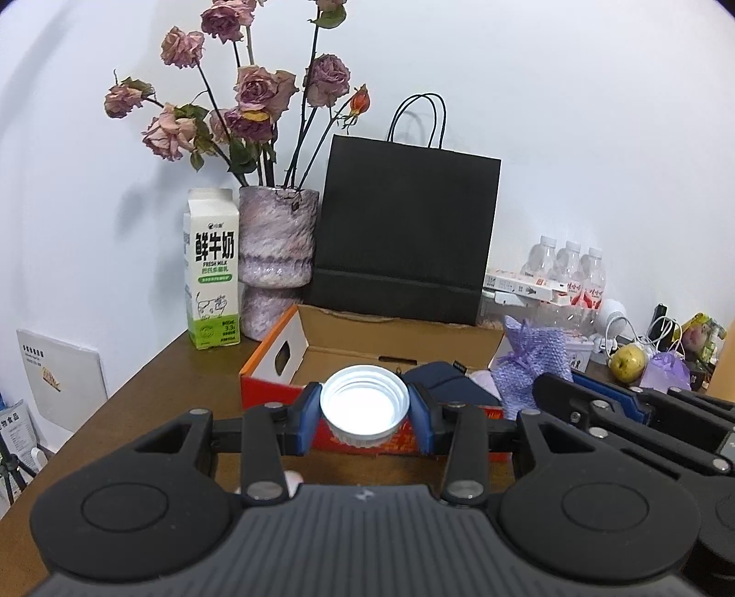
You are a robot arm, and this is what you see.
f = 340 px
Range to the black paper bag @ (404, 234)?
48.4 centimeters

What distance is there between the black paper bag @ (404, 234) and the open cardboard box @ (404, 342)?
15.9 centimeters

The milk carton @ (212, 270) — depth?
44.9 centimeters

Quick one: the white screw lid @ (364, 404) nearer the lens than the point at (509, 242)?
yep

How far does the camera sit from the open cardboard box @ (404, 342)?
51.0 centimeters

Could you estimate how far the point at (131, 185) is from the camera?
55.5 centimeters

